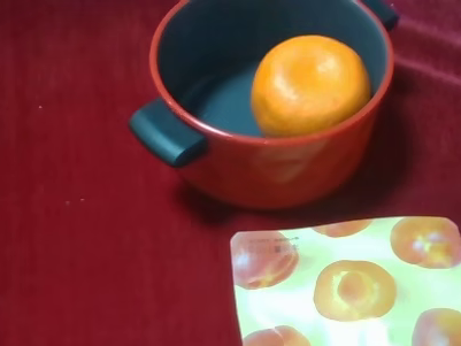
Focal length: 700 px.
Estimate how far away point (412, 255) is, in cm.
39.9
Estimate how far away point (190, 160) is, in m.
0.402
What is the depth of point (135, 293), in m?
0.417
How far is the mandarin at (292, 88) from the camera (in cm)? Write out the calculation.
True span: about 7.1 cm
Edge pixels: (250, 99), (365, 70)
Span in pixels = sqrt((365 - 250)^2 + (99 - 70)^2) = 119 px
Depth = focal length * true span / span in pixels = 700 * 7.1 / 119 = 41.8 cm
